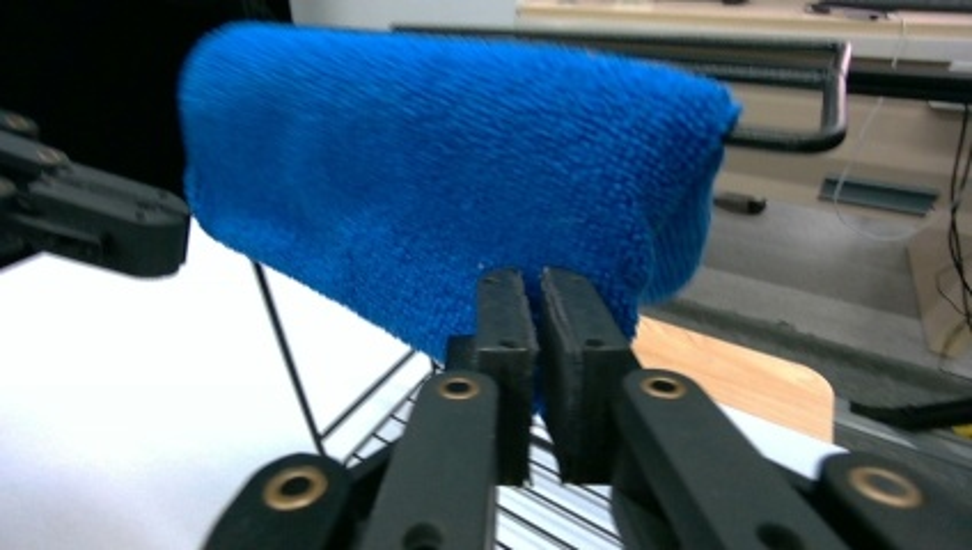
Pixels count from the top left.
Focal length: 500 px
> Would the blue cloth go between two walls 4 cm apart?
No
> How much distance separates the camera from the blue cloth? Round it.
13 cm
